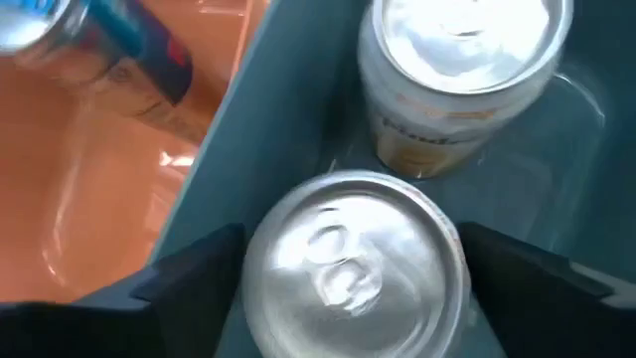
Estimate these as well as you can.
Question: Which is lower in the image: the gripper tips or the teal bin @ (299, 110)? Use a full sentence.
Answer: The gripper tips are lower in the image.

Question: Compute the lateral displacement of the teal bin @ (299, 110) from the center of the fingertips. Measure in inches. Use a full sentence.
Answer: Measured left/right from the fingertips, the teal bin @ (299, 110) sits 0.9 inches left.

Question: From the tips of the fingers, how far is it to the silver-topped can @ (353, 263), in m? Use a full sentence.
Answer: Right now, the silver-topped can @ (353, 263) is 0.021 meters from the gripper tips.

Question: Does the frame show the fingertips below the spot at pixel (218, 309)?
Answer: No.

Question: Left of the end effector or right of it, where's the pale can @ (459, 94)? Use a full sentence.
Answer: With respect to the fingers, the pale can @ (459, 94) is located on the right.

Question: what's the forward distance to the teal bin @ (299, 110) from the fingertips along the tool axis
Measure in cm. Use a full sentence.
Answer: Along where the gripper points, the separation between its tips and the teal bin @ (299, 110) is 6.1 centimeters.

